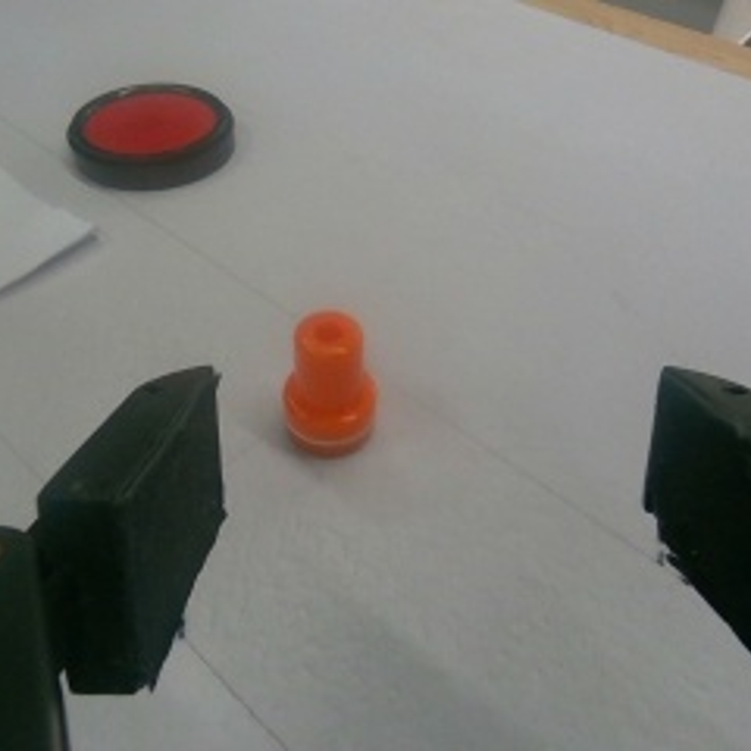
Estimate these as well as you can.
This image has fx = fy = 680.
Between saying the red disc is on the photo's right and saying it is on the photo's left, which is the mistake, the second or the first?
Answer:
the first
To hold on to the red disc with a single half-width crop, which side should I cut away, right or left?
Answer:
right
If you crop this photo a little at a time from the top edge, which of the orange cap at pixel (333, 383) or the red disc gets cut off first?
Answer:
the red disc
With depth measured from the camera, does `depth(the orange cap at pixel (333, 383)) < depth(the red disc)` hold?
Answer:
yes
